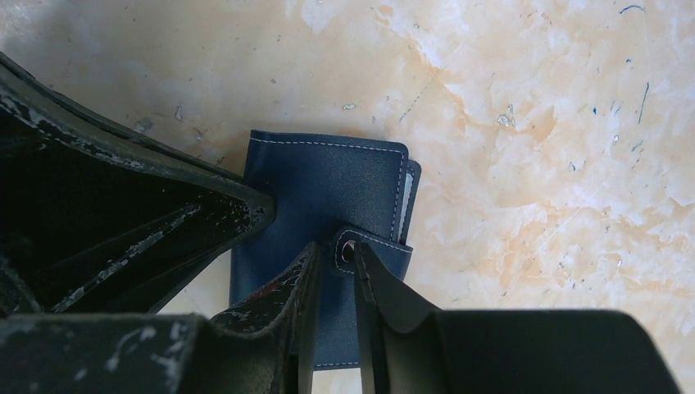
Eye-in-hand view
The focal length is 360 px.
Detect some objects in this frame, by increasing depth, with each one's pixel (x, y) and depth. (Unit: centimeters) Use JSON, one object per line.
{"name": "black plastic part", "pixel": [93, 217], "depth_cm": 9.3}
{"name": "dark blue leather wallet", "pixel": [333, 192], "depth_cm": 15.1}

